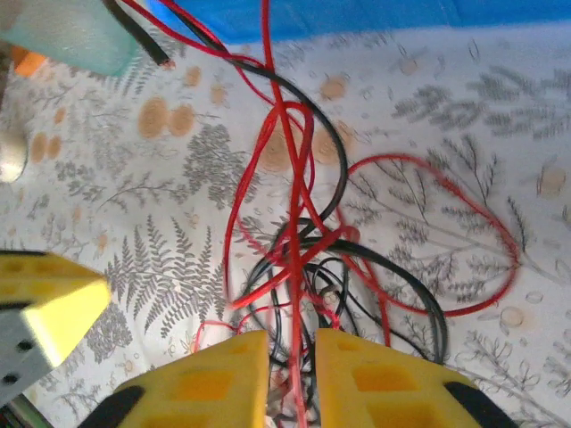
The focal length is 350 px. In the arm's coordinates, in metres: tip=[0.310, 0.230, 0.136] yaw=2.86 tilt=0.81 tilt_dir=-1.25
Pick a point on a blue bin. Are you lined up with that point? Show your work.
Blue bin: at (233, 18)
Where the gripper would land if lowered vertically: (400, 313)
Gap right in the picture: about -0.075 m
Gap up in the picture: about 0.183 m
Picture right, in the arm's axes = (cos(yaw), sin(yaw)) = (cos(2.86), sin(2.86)) = (-0.961, 0.278)
Picture up, in the arm's axes = (-sin(yaw), cos(yaw)) = (-0.278, -0.961)
Move = gap right * picture right + gap up * picture up = -0.075 * (-0.961, 0.278) + 0.183 * (-0.278, -0.961) = (0.021, -0.197) m
Target = tip + move = (0.310, 0.230) + (0.021, -0.197) = (0.331, 0.033) m
Length of the move = sqrt(0.021^2 + (-0.197)^2) = 0.198 m
Lined up (within 0.02 m)? 0.198 >= 0.02, so no
